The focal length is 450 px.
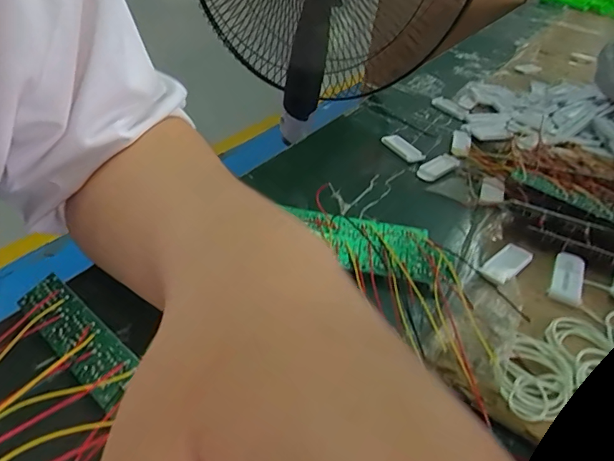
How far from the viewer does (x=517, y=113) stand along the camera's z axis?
596 millimetres

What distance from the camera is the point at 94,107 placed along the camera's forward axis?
231 millimetres

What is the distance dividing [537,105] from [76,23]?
0.612 meters

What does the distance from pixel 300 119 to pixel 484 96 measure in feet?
1.023

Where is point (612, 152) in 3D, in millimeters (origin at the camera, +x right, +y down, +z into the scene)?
(365, -93, 537)

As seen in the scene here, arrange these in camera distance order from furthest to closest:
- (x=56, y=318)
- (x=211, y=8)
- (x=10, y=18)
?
1. (x=211, y=8)
2. (x=56, y=318)
3. (x=10, y=18)

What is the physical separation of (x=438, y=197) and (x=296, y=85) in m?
0.410

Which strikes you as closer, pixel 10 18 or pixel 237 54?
pixel 10 18

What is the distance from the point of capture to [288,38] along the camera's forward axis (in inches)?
23.21

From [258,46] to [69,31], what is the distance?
44.9cm

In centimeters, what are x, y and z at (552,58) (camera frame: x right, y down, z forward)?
(48.8, -34.2, 89.4)

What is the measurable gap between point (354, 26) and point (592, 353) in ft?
1.924

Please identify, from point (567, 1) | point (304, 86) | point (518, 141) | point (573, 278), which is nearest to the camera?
point (573, 278)

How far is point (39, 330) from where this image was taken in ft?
0.825

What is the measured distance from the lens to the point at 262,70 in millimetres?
674

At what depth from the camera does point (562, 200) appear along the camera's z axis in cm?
37.5

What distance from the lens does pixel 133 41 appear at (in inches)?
10.02

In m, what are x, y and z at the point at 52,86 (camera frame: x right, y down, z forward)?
(-0.120, -0.068, 0.212)

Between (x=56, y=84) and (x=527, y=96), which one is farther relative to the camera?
(x=527, y=96)

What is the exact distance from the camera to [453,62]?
829mm

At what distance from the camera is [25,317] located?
0.847 ft

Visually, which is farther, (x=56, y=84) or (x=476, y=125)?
(x=476, y=125)

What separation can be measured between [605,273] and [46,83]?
15.79 inches
